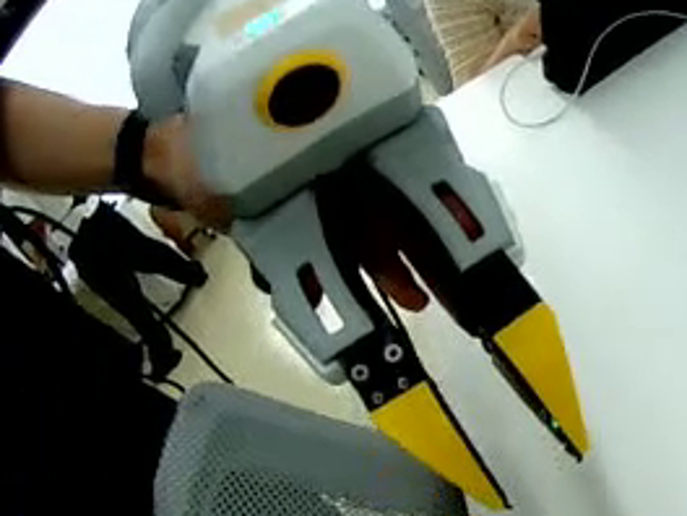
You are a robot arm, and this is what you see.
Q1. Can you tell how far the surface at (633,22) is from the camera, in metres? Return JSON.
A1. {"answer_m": 0.50}

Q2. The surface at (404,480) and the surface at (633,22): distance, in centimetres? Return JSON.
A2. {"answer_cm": 52}

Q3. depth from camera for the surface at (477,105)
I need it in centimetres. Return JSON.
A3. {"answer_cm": 66}

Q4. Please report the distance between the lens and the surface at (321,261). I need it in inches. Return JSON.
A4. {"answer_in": 7}

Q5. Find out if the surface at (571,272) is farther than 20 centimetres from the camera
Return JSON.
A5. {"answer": true}

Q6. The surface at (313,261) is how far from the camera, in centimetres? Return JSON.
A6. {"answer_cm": 18}

